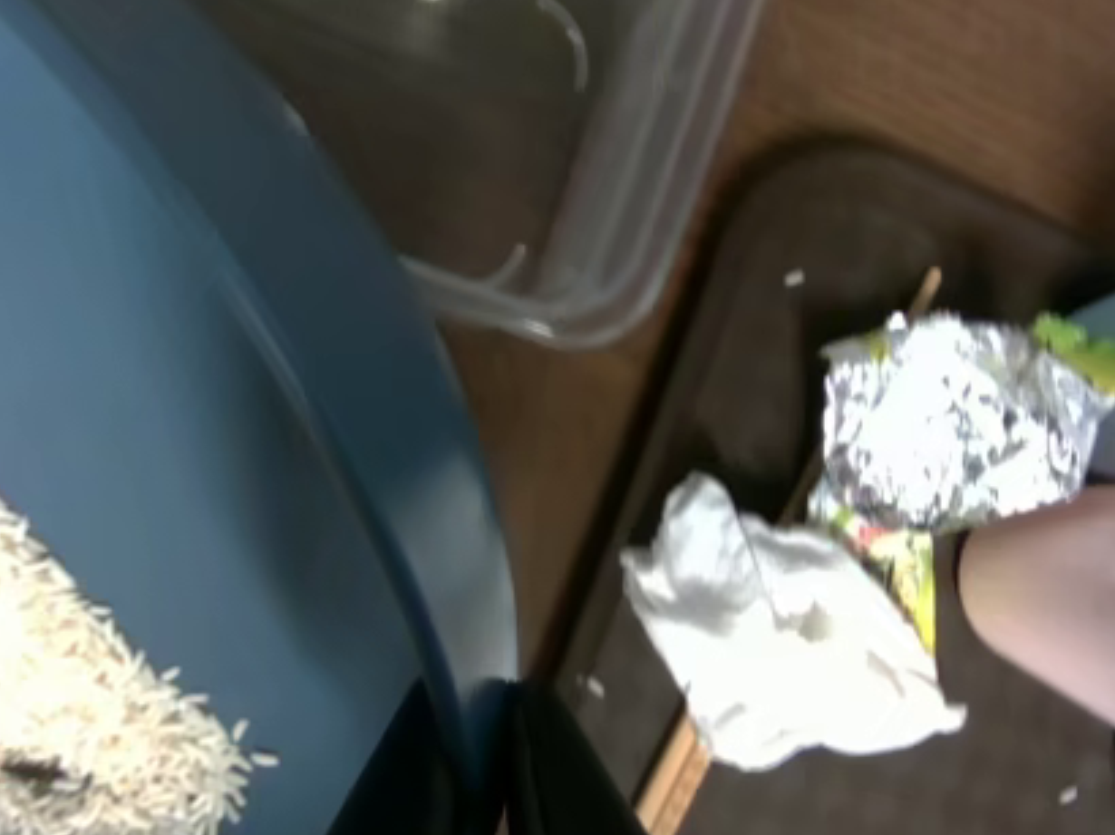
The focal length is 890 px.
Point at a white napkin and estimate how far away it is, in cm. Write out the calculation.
Location: (784, 637)
Endpoints: (682, 484), (851, 751)
Size in the image = sqrt((851 - 682)^2 + (751 - 484)^2) = 316 px
Physical size ≈ 9.5 cm
Depth = focal length * physical size / size in the image = 890 * 9.5 / 316 = 26.8 cm
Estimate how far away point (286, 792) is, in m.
0.146
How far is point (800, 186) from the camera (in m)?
0.284
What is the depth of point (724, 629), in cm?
25.3
